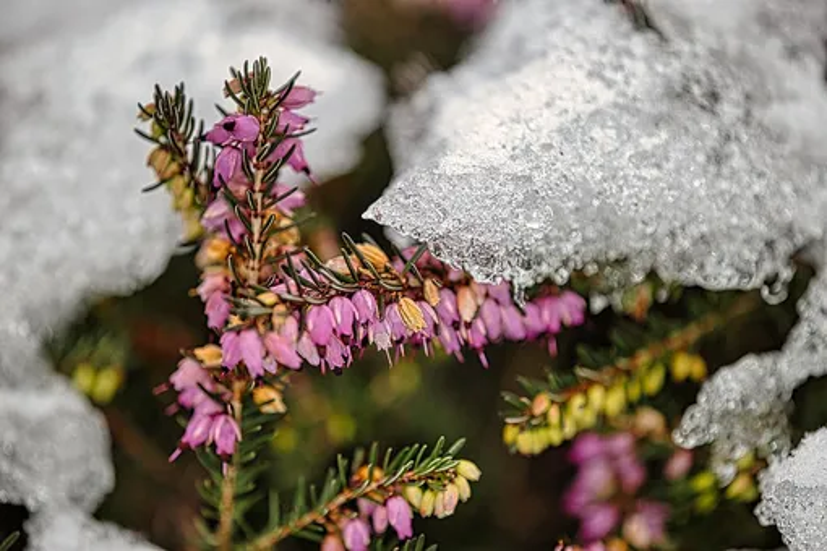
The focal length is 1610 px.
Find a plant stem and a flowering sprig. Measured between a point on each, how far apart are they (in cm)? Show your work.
Plant stem: at (670, 342), depth ~ 20.6 cm
Flowering sprig: at (307, 287), depth ~ 17.3 cm
Difference in the image plane ~ 4.5 cm
Depth difference = 20.6 - 17.3 = 3.3 cm
Total distance = sqrt(difference in the image plane**2 + depth difference**2) = sqrt(4.5**2 + 3.3**2) = 5.6 cm
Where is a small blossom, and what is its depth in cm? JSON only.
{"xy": [234, 130], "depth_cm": 17.1}
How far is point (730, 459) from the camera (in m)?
0.200
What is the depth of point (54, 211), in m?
0.221
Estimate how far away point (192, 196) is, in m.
0.191
